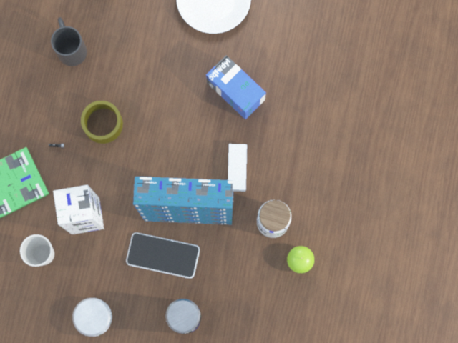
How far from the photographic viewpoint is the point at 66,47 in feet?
8.079

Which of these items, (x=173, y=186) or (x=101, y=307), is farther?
(x=101, y=307)

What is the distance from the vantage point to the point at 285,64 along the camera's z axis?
2.457 meters

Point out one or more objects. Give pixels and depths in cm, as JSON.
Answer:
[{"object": "block", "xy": [237, 166], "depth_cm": 239.0}, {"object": "box", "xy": [78, 209], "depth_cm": 220.6}]

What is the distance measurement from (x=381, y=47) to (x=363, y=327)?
2.157 ft

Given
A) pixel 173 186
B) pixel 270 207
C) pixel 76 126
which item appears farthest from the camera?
pixel 76 126

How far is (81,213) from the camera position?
86.80 inches

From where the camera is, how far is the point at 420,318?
7.731 feet

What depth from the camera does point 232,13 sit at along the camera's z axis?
8.109 feet

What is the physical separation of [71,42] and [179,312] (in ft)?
2.289

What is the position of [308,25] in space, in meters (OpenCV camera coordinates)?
(0.187, -0.347, 2.473)

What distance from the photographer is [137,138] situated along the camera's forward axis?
242.9 centimetres

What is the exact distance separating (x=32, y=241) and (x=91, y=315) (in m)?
0.212

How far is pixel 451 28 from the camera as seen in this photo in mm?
2470

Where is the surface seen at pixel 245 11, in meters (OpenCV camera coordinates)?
(0.040, -0.376, 2.455)

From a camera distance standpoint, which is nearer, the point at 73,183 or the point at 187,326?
the point at 187,326

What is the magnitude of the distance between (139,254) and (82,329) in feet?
0.692

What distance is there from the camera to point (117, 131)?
239.0 centimetres
